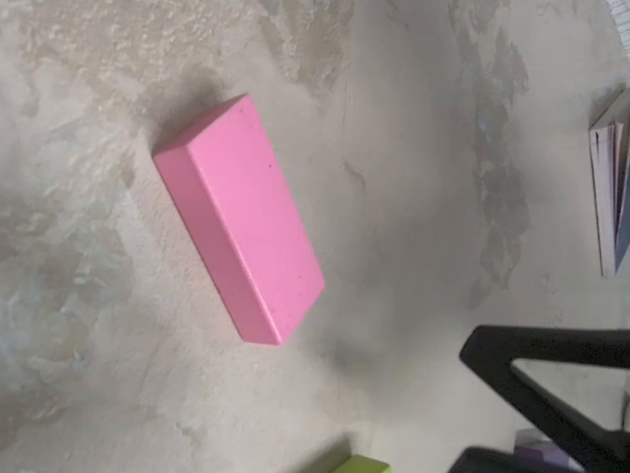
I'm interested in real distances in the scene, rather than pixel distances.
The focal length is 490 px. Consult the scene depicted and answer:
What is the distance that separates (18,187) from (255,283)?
0.062 metres

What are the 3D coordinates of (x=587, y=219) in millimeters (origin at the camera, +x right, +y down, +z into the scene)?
(215, -8, 507)

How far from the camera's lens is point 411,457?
0.724 feet

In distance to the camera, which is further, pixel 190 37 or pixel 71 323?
pixel 190 37

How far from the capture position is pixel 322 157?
0.182 m

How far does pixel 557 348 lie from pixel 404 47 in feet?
0.416

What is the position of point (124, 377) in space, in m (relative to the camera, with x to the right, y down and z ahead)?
(-0.044, 0.031, 0.107)

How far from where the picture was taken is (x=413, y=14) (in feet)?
0.808

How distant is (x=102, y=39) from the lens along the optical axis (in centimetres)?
11.1

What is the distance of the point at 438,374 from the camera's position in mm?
246

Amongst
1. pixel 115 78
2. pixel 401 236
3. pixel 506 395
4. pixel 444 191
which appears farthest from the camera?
pixel 444 191

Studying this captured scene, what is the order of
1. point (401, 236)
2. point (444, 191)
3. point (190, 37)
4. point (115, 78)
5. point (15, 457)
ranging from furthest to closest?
point (444, 191)
point (401, 236)
point (190, 37)
point (115, 78)
point (15, 457)

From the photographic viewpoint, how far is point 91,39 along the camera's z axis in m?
0.108

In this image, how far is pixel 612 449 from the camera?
0.193m

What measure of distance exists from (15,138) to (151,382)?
6.1cm

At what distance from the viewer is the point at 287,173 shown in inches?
6.49

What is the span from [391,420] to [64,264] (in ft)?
0.499

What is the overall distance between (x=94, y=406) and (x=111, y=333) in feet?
0.053

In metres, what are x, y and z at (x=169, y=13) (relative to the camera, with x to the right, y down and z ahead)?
(-0.038, -0.054, 0.129)

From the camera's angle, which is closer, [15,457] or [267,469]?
[15,457]

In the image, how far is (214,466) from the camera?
129 millimetres

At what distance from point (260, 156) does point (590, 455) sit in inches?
5.96

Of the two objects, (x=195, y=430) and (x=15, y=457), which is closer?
(x=15, y=457)
